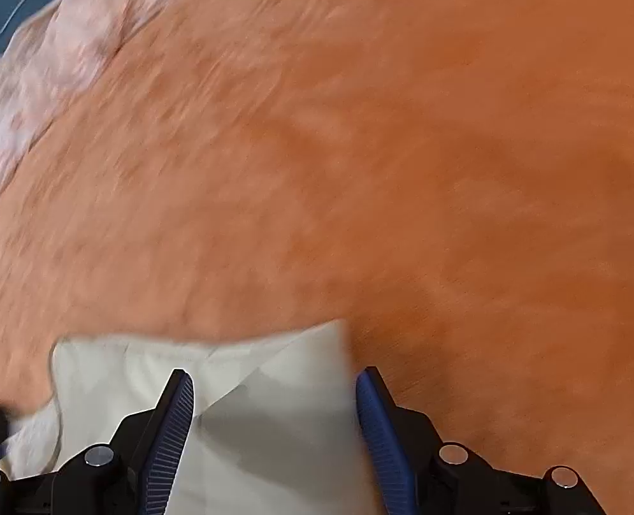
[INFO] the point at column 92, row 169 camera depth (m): 0.396
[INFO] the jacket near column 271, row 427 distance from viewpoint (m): 0.139
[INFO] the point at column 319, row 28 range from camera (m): 0.285
